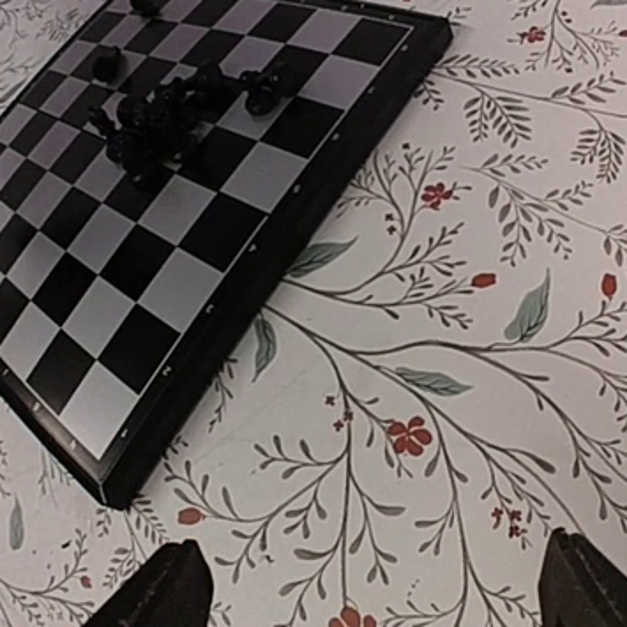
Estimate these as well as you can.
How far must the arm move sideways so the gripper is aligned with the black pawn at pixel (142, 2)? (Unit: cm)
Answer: Something like 15.3 cm left.
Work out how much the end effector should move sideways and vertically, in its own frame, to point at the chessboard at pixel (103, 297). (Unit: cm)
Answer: Shift 12.2 cm left and 3.9 cm down.
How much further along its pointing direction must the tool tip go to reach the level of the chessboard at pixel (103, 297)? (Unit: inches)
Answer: Roughly 6.7 in.
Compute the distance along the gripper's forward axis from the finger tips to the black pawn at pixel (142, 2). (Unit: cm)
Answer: 35.4 cm in the pointing direction.
